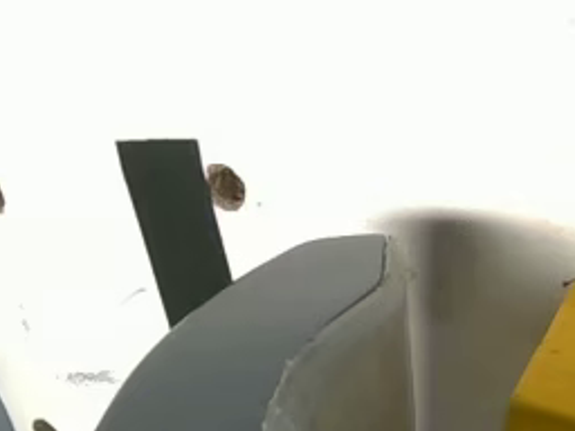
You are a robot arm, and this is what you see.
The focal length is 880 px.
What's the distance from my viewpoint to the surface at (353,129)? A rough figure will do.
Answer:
Roughly 0.16 meters from the viewpoint.
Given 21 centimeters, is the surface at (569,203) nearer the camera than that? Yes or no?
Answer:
Yes
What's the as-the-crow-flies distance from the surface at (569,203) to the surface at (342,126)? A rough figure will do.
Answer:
Approximately 0.04 meters.
